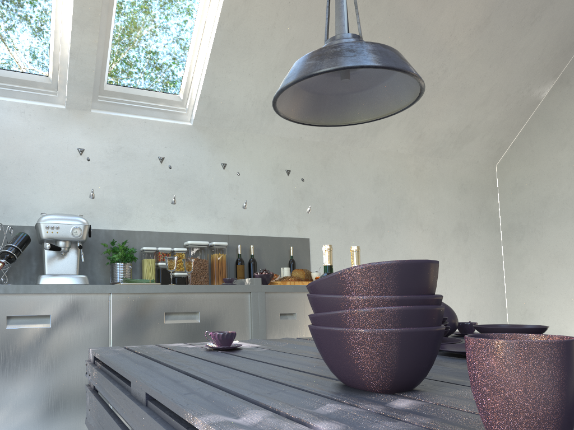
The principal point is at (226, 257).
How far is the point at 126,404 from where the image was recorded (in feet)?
3.31

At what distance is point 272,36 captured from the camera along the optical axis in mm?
3648

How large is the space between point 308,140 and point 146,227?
1.70 metres

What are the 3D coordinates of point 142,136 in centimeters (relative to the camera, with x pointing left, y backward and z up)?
(64, -379, 93)

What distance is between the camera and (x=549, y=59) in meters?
4.52

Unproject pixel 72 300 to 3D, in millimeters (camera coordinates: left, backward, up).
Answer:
(933, -2954, -266)

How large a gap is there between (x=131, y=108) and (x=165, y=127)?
291 millimetres

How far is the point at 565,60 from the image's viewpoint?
4579 mm

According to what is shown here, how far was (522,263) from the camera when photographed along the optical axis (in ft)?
16.4

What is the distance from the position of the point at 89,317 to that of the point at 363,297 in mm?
2489

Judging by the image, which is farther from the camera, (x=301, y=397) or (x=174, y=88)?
(x=174, y=88)

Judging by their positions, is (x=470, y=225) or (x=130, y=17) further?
(x=470, y=225)

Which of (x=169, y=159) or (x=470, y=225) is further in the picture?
(x=470, y=225)

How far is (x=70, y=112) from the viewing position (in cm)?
359

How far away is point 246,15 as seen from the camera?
3.49 metres

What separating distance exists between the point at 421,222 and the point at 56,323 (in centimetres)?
358

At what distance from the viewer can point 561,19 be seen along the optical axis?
4.26 m

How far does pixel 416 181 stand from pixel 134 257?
9.77ft

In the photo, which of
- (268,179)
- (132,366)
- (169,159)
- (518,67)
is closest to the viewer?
(132,366)

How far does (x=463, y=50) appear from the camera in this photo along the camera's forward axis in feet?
13.8

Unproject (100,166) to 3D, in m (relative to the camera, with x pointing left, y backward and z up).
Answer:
(0.93, -3.64, 0.68)

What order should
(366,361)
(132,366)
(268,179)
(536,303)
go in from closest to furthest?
(366,361) < (132,366) < (268,179) < (536,303)

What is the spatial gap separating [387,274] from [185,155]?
3323 mm
